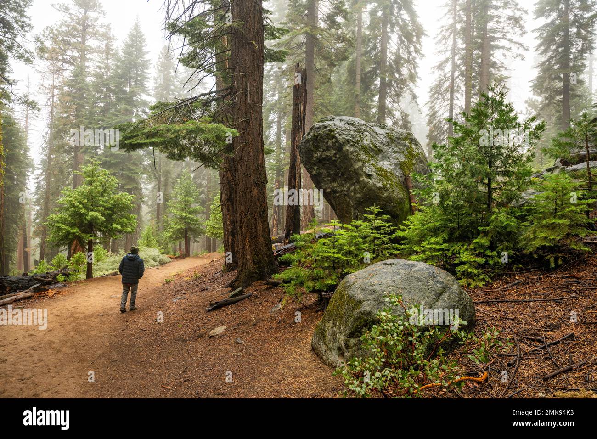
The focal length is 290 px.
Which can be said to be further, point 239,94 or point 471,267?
point 239,94

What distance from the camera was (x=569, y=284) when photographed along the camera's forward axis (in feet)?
14.4

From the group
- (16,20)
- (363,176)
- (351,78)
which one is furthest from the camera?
(351,78)

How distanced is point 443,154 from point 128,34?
3320 centimetres

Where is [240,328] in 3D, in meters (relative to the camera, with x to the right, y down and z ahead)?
(-1.21, 2.30, 6.02)

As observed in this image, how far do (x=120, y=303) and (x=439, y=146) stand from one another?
36.2 ft

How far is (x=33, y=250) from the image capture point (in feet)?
144

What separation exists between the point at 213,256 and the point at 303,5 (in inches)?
686

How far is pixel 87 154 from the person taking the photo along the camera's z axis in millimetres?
24078

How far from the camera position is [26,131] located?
31297 mm

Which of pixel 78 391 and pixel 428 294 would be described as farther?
pixel 78 391

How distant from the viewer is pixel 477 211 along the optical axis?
5.23 metres

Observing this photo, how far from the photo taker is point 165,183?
101 feet

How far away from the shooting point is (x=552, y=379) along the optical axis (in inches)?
111

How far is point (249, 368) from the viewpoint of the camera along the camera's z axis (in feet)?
14.9

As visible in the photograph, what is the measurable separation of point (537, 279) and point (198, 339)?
21.1ft

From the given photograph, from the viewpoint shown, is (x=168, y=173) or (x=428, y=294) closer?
(x=428, y=294)

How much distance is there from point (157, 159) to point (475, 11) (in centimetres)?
3069

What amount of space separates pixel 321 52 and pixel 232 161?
12.1 metres

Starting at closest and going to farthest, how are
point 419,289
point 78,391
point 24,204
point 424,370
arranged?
point 424,370 < point 419,289 < point 78,391 < point 24,204

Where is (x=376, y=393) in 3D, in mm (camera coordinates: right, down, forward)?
(837, 1864, 3057)

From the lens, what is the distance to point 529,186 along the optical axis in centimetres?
509

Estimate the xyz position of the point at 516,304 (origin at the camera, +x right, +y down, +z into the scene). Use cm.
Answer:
(324, 126, 425)
